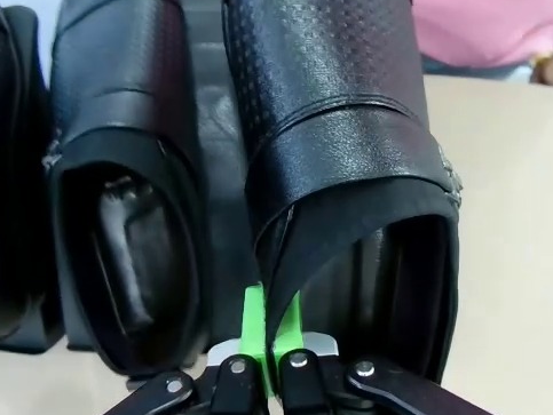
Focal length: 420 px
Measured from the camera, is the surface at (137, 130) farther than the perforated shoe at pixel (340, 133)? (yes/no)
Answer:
yes
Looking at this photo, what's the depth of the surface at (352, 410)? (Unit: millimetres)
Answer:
around 97 mm
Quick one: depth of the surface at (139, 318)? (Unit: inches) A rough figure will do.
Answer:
around 8 in
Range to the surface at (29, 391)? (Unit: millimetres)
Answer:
around 301 mm
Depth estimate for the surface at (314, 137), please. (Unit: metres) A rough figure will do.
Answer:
around 0.11 m
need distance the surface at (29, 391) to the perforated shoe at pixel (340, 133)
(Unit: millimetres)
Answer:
around 357 mm
